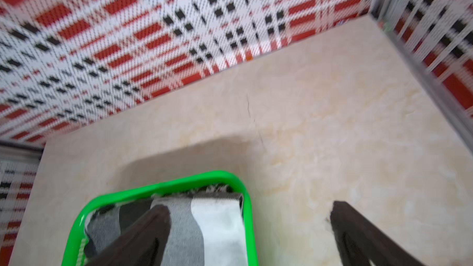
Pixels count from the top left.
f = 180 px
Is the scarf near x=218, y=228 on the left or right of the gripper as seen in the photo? Left for the scarf near x=218, y=228.
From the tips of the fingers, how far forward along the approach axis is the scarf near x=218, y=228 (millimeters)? Around 117 mm to go.
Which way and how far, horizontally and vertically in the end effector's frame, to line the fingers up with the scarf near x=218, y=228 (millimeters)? The gripper should go 45 mm left and 186 mm down.
